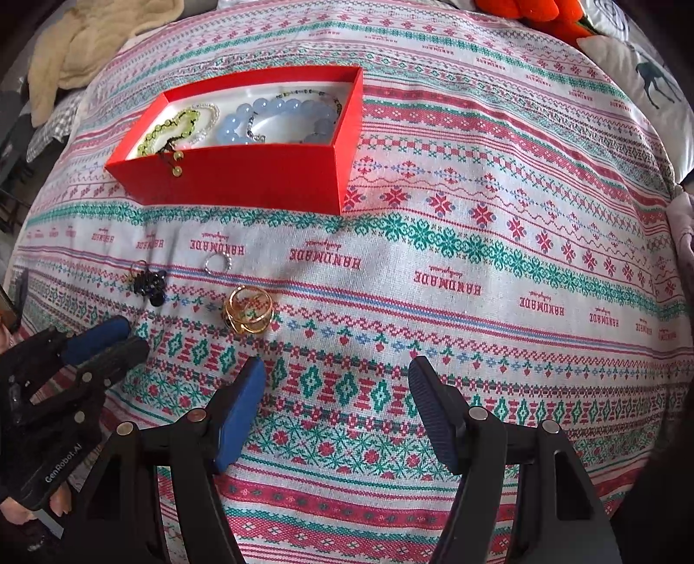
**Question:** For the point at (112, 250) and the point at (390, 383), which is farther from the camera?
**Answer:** point at (112, 250)

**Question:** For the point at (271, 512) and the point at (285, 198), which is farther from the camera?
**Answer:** point at (285, 198)

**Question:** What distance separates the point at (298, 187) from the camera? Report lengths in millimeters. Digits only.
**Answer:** 137

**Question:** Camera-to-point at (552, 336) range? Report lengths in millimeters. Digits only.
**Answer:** 129

